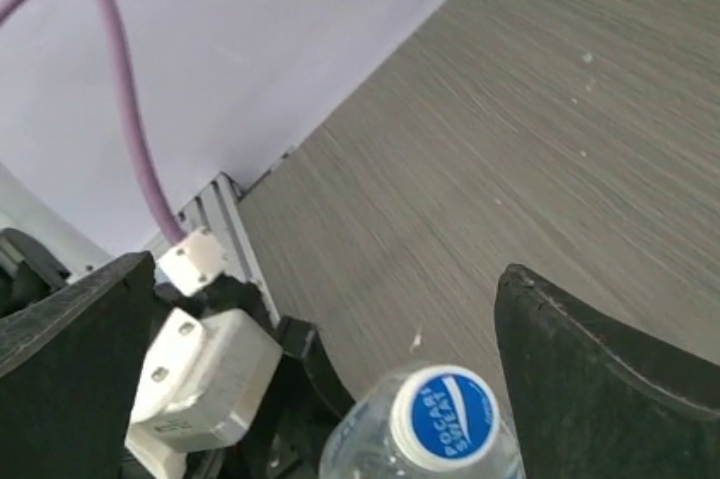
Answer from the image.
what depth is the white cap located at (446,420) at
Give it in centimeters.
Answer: 20.2 cm.
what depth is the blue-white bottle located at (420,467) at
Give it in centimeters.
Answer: 20.1 cm.
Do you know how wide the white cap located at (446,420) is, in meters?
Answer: 0.033 m.
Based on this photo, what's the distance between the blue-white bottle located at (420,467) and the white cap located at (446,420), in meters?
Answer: 0.016 m.
